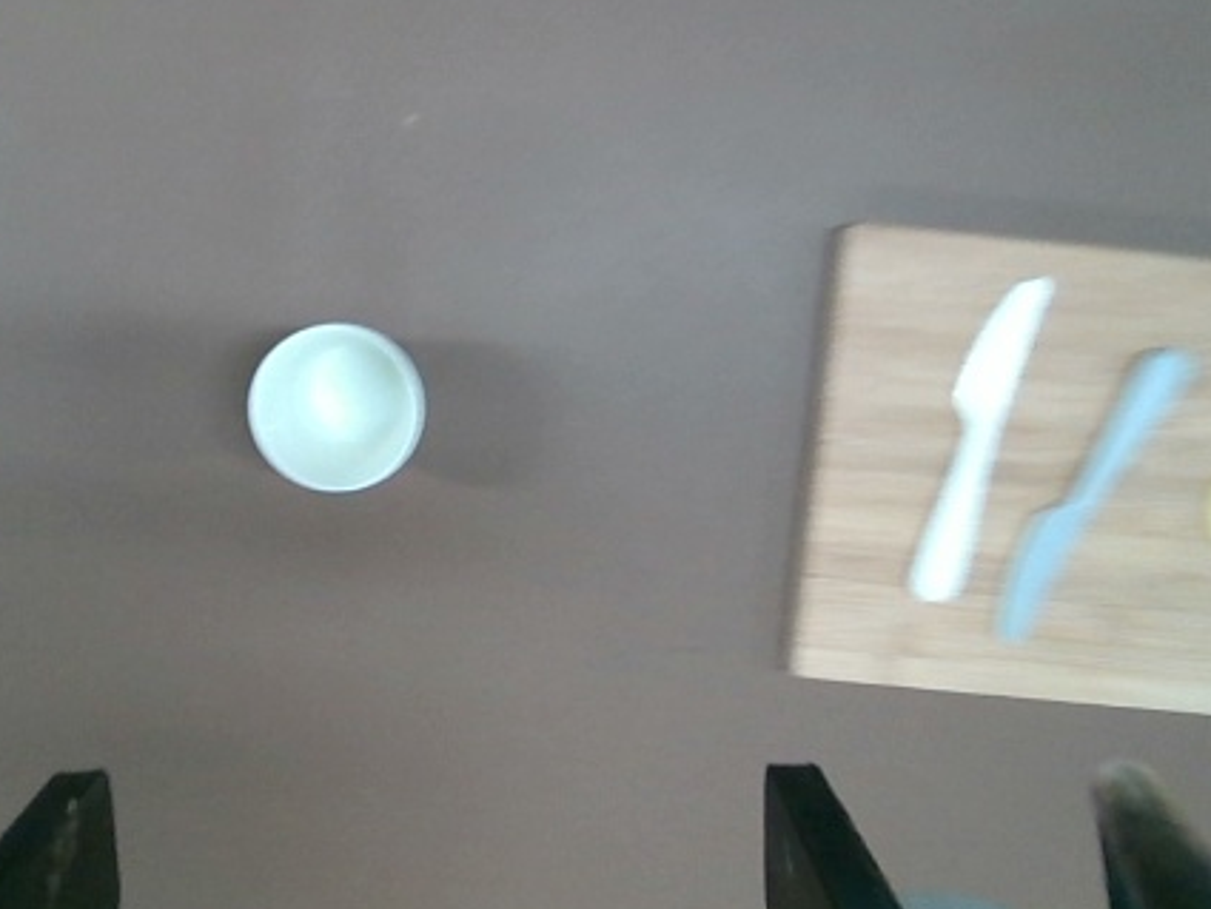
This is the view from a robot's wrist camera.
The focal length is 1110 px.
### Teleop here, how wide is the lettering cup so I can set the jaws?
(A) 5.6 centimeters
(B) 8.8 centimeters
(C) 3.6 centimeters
B

